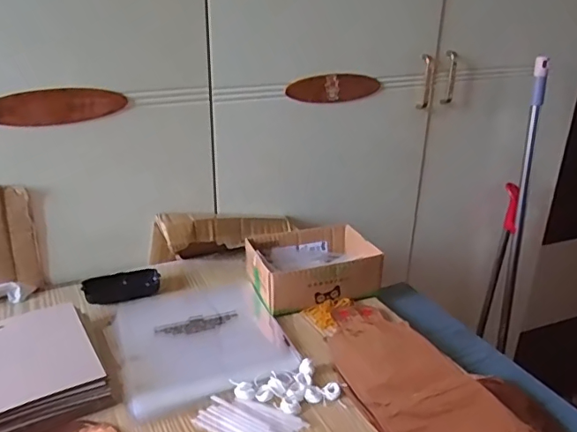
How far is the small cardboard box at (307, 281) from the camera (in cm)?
78.6
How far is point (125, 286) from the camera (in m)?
0.769
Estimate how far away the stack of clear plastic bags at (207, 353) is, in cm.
67.4
